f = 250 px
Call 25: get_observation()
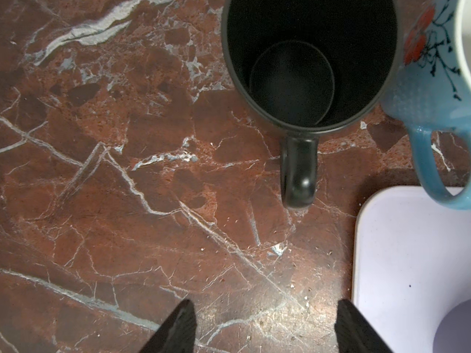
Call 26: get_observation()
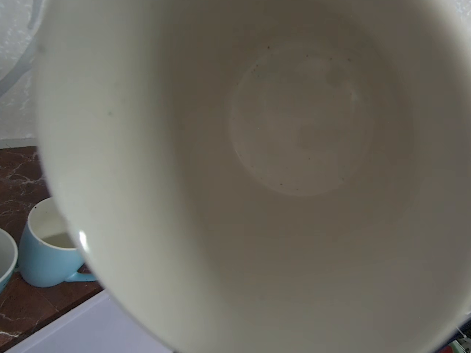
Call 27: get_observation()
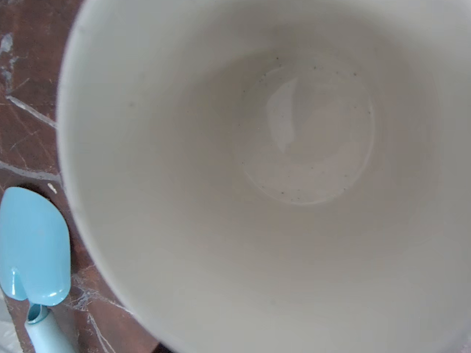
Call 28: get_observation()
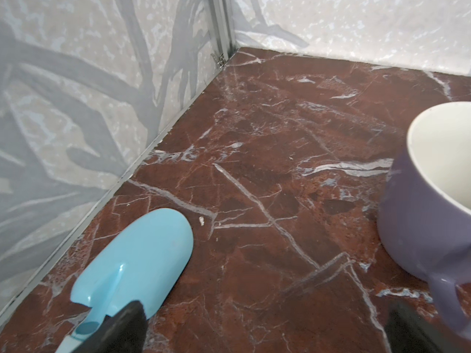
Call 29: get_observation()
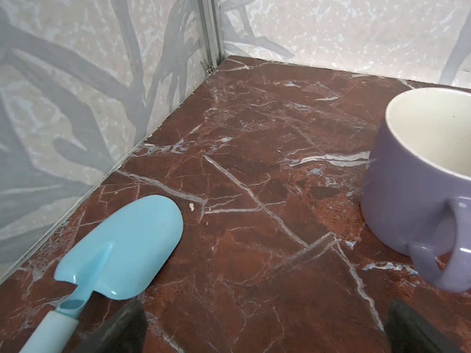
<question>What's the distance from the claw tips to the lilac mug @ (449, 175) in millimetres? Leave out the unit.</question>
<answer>112</answer>
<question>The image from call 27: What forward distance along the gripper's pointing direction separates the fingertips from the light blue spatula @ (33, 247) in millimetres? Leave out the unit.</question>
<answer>83</answer>
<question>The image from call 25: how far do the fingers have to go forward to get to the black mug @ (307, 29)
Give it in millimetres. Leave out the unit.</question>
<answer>143</answer>
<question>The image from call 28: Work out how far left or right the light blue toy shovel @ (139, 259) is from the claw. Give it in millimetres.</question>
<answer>left 92</answer>
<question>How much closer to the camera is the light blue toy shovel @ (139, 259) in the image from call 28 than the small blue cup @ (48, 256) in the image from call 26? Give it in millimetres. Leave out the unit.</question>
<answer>117</answer>
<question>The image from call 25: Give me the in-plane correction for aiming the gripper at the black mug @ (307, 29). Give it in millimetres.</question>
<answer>right 33 / up 94</answer>
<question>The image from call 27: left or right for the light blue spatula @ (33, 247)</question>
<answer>left</answer>
